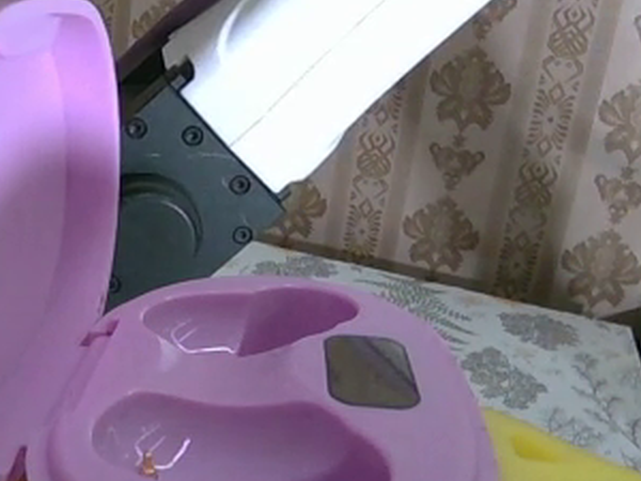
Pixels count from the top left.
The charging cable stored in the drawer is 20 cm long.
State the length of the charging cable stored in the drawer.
The charging cable is 20 cm long.
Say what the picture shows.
The picture shows an open lilac case in front of a white and dark grey mechanical part, with a plant-print surface and floral-patterned backdrop behind.
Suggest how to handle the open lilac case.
Hold it by its outer base and avoid pulling on the raised lid, so the hinge isn't strained.
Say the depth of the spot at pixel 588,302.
about 0.765 metres
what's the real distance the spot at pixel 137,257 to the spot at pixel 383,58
about 0.099 metres
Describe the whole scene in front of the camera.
An open, glossy lilac case with rounded hollows and a small dark square panel sits in the foreground, with part of a yellow object beside it. Behind it, a white and dark grey mechanical part reaches in from above, over a pale surface with a grey plant print. The background is covered in beige and brown striped material with ornate floral motifs.
